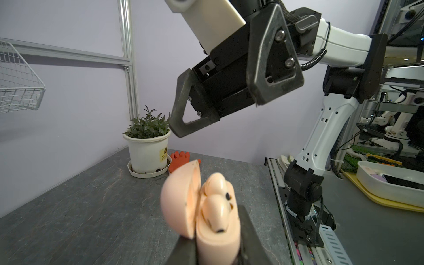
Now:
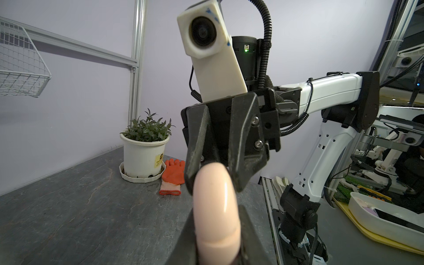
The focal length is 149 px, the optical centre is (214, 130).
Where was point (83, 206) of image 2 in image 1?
[99, 205]
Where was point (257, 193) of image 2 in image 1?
[263, 174]
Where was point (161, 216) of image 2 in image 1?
hidden
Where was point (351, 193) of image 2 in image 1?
[359, 163]
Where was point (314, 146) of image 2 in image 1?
[317, 121]
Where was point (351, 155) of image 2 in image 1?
[357, 124]
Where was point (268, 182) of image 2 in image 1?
[273, 162]
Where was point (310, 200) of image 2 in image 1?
[314, 173]
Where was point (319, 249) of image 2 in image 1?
[328, 219]
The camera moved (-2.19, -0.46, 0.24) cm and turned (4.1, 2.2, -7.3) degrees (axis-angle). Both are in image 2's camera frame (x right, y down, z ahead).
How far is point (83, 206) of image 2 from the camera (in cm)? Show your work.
Match in image 1: (99, 205)
Lens distortion: small, but non-square pixels can throw off triangulation
Depth by eye ≈ 39.4 cm
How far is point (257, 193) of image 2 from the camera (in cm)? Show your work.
Match in image 1: (263, 174)
Lens distortion: small
Without the rotation = (263, 174) rotated by (-4.1, -2.2, 7.3) degrees = (251, 191)
Parallax in x = 251 − 257 = -6 px, too small to triangulate
Depth by eye ≈ 61.1 cm
